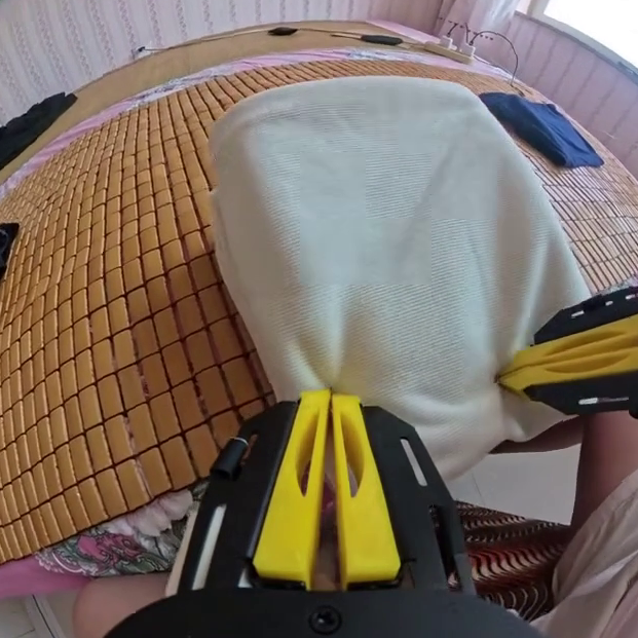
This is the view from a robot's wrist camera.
As for point <200, 434> and point <179, 328>, the farther away is point <179, 328>.
Point <95, 279> sits 31 cm from the camera.
The camera is separated from point <248, 355> by 26 cm.
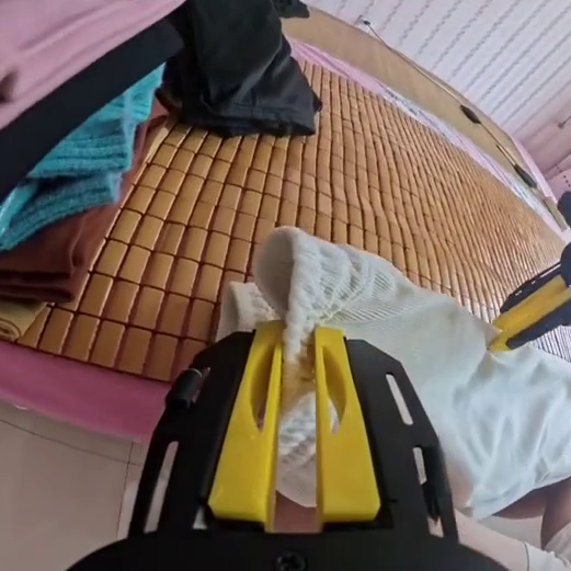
As for point <432, 160> and point <94, 298>, the farther away is point <432, 160>.
Point <324, 77> sits 79 cm from the camera.
The camera is separated from point <152, 172> by 38 cm.
